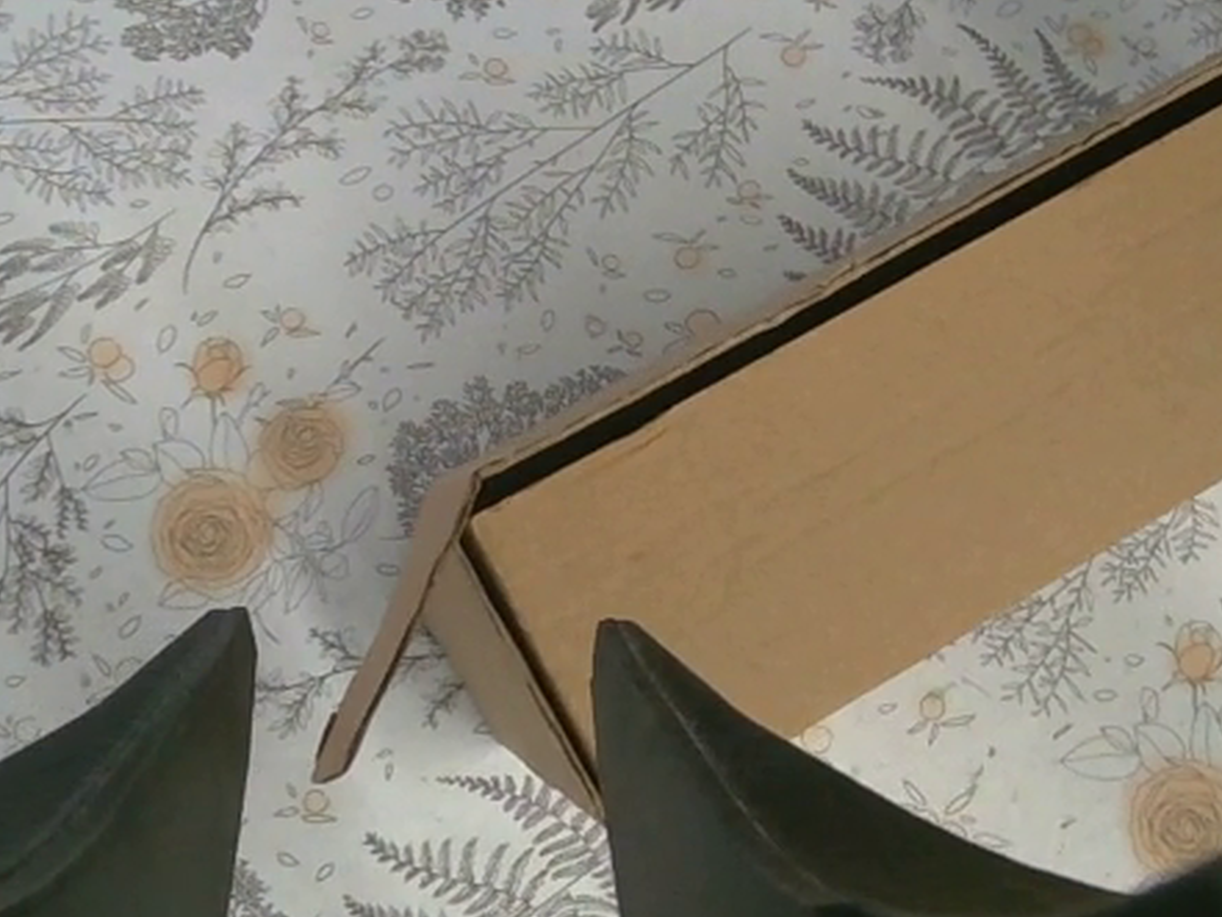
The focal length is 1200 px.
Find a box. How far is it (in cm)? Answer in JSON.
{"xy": [1048, 361], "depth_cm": 20.9}
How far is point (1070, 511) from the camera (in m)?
0.209
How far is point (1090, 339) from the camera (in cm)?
21.0
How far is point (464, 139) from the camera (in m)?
0.419
